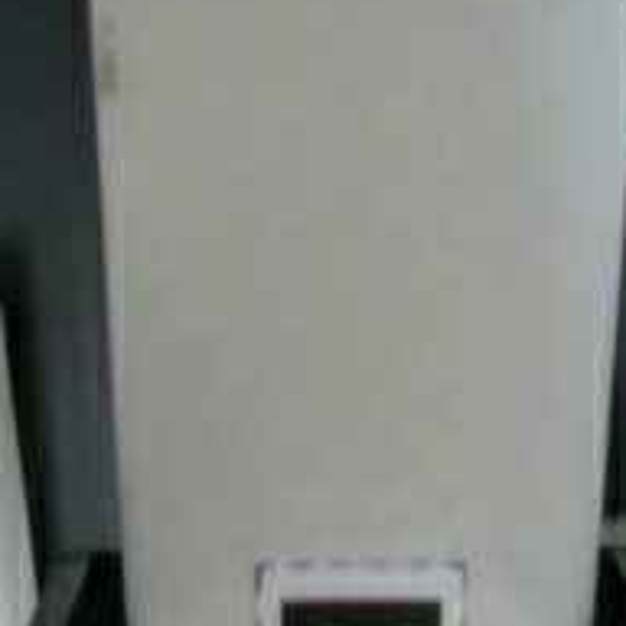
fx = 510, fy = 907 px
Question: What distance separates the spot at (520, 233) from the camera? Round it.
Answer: roughly 6 cm

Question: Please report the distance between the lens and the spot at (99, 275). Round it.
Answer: roughly 23 cm

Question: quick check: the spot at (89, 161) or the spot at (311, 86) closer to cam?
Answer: the spot at (311, 86)

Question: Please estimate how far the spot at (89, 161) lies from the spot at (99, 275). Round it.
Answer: roughly 3 cm

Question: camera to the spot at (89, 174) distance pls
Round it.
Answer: roughly 22 cm

